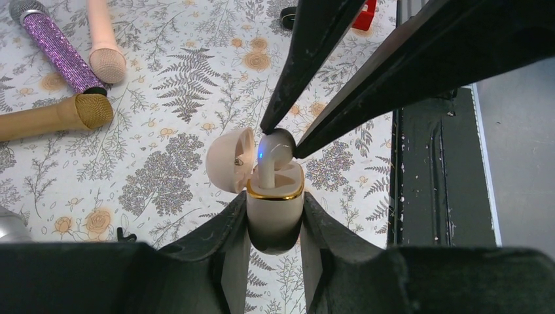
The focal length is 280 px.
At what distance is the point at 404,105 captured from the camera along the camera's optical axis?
0.234 ft

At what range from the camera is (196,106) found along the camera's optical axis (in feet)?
1.39

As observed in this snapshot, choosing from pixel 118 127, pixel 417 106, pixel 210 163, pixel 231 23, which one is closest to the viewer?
pixel 210 163

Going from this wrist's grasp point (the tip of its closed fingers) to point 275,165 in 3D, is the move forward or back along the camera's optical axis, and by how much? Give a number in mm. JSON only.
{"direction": "back", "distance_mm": 36}

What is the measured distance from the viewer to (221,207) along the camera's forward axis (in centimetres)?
35.4

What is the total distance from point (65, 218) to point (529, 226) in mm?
586

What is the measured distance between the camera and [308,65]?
0.08 m

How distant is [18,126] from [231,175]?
407 mm

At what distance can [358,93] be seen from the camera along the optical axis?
0.08 metres

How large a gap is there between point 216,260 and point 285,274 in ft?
0.92

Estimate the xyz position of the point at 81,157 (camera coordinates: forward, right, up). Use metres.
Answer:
(0.372, -0.264, 0.003)

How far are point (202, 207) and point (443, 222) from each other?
1.017ft

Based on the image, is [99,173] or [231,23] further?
[231,23]

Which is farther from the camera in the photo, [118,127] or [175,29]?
[175,29]

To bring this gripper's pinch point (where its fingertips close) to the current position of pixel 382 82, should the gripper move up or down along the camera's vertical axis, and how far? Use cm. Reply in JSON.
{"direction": "up", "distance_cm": 3.8}

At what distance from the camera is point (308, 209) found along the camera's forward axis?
0.11m

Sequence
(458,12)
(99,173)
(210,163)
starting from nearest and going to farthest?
1. (458,12)
2. (210,163)
3. (99,173)

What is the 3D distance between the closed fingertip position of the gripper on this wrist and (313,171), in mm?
243

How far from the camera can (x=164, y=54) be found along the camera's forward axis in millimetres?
470

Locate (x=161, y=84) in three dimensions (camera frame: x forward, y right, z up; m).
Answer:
(0.440, -0.184, 0.118)

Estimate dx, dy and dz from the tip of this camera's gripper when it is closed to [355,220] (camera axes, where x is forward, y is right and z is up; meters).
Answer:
(0.209, 0.099, -0.058)

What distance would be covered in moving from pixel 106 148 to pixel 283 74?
1.249 ft

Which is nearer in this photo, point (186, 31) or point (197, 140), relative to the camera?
point (197, 140)

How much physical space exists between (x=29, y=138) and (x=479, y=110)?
0.68 metres

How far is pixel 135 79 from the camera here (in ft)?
1.45

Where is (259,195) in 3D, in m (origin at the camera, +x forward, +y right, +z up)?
(0.101, -0.007, -0.013)

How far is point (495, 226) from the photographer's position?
0.36 metres
